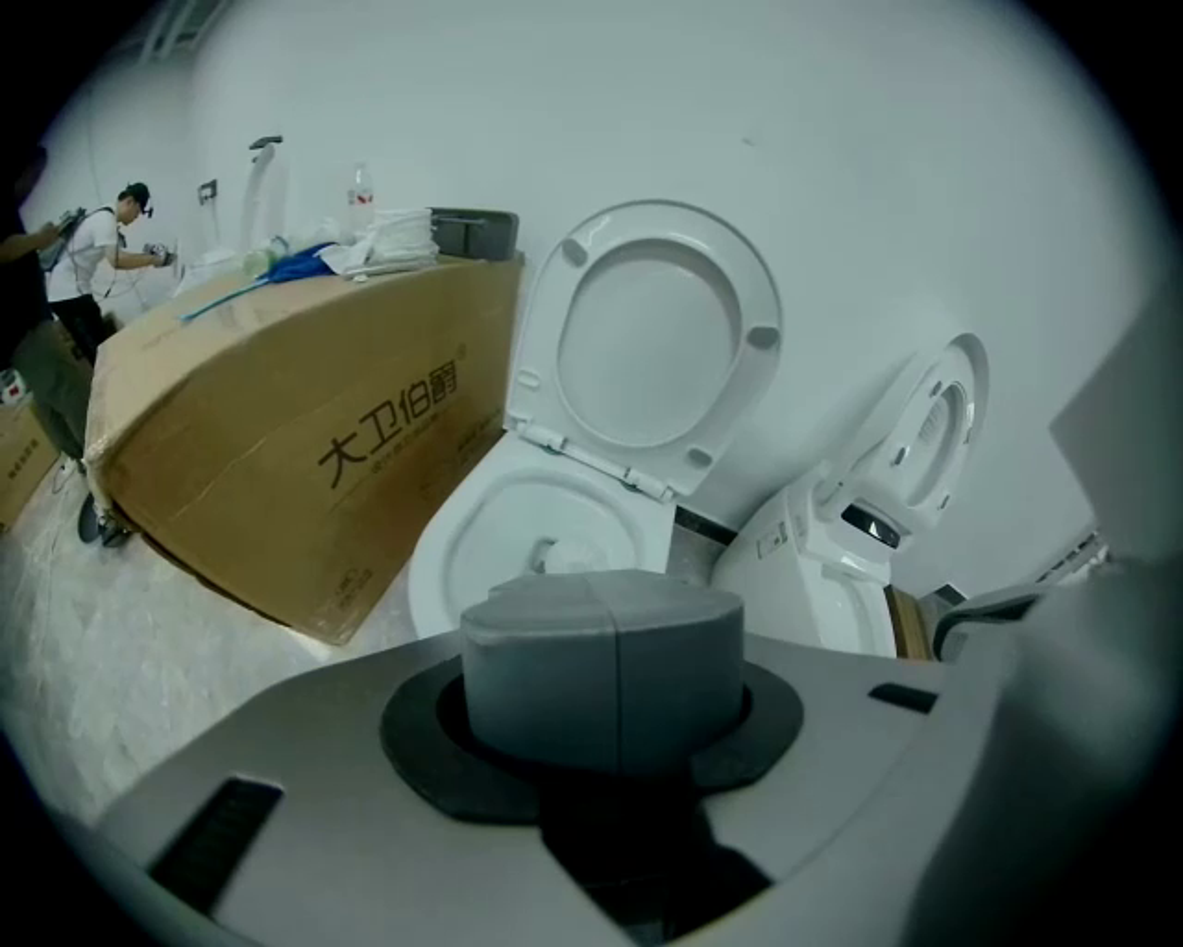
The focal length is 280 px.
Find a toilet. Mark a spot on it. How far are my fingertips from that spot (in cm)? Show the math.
Where the fingertips would meet: at (610, 604), depth ≈ 11.0 cm
Toilet: at (647, 350), depth ≈ 37.3 cm
Forward = object depth - fingertip depth = 37.3 - 11.0 = 26.3 cm
Right of the fingertips ≈ 7.2 cm
Down from the fingertips ≈ -23.2 cm
Straight-line distance = √(forward² + right² + down²) = √(26.3² + 7.2² + (-23.2)²) = 35.8 cm
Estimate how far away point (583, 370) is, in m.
0.41
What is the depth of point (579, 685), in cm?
5.9
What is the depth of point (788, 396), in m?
0.61
